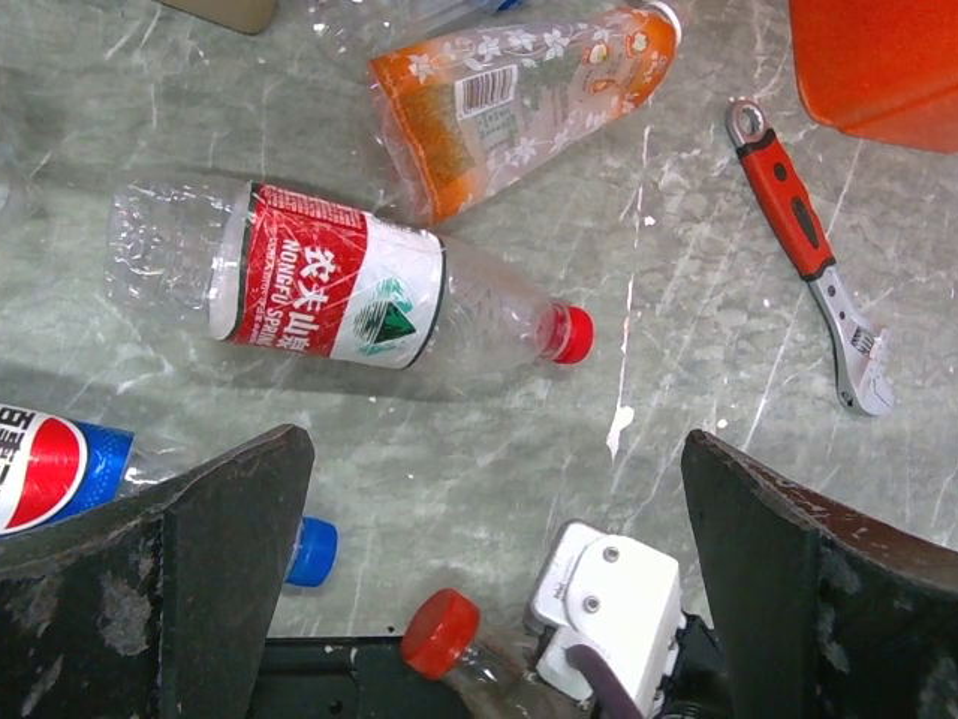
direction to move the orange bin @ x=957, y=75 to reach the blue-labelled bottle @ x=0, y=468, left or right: left
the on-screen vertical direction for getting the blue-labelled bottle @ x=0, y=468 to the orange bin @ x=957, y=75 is up
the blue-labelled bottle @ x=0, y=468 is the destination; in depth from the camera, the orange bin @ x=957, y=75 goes closer
